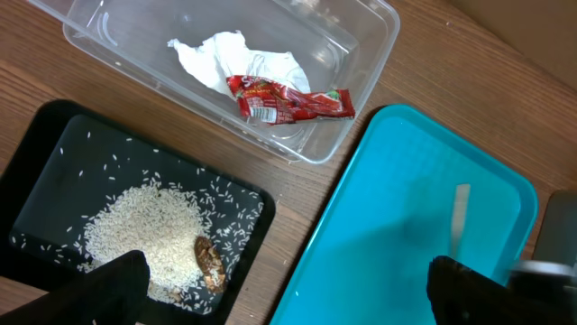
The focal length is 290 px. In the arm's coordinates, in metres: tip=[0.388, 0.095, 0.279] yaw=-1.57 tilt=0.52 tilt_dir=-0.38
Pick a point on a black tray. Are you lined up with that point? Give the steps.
Black tray: at (41, 177)
Spot straight below the gripper: (242, 193)
Offset right in the image ≈ -0.224 m
Offset up in the image ≈ 0.019 m
Image right, in the arm's axes = (cos(yaw), sin(yaw)) = (cos(-1.57), sin(-1.57)) = (0.001, -1.000)
Image up, in the arm's axes = (-sin(yaw), cos(yaw)) = (1.000, 0.001)
Move = offset right × image right + offset up × image up = -0.224 × (0.001, -1.000) + 0.019 × (1.000, 0.001) = (0.019, 0.224) m
Goal = tip + move = (0.388, 0.095) + (0.019, 0.224) = (0.407, 0.319) m
Length of the move = √(0.019² + 0.224²) = 0.225 m
Lined up (within 0.02 m)? 0.225 ≥ 0.02, so no
